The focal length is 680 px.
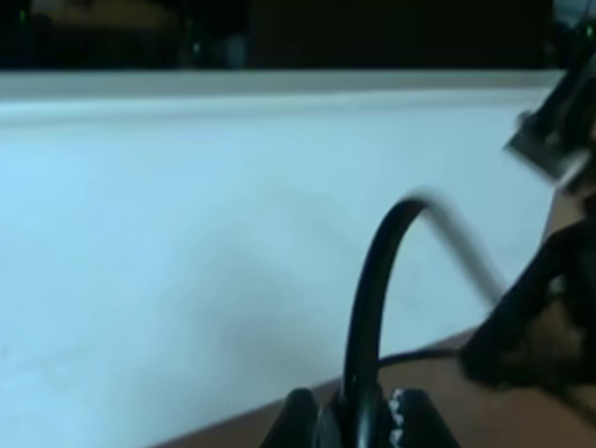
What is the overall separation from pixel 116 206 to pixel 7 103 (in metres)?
0.120

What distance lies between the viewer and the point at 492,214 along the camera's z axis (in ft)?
3.018

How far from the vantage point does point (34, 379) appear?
60.6cm

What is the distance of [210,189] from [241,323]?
6.60 inches

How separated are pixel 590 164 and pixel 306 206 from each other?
16.94 inches

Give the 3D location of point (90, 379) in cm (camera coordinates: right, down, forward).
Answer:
(-18.5, 14.0, 64.2)

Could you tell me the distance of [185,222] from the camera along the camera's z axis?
0.626 metres

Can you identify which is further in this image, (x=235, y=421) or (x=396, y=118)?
(x=235, y=421)

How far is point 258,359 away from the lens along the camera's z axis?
0.762 m

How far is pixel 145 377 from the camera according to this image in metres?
0.680

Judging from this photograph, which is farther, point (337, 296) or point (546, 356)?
point (337, 296)

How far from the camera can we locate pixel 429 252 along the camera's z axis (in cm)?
87.0

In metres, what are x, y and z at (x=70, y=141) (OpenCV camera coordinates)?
(-0.172, -0.063, 0.531)

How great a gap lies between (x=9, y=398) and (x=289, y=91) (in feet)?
1.186

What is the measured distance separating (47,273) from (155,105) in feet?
0.526

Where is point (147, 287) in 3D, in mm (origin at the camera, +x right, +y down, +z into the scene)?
(-134, 57, 634)

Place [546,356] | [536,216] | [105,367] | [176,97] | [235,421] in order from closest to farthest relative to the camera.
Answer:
[546,356]
[176,97]
[105,367]
[235,421]
[536,216]

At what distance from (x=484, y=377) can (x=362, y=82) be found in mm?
472

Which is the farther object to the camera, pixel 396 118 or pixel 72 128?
pixel 396 118

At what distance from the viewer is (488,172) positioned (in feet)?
2.856

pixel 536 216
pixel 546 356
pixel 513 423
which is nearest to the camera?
pixel 546 356

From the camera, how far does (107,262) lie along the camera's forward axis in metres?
0.597

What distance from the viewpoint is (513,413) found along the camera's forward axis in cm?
85.4
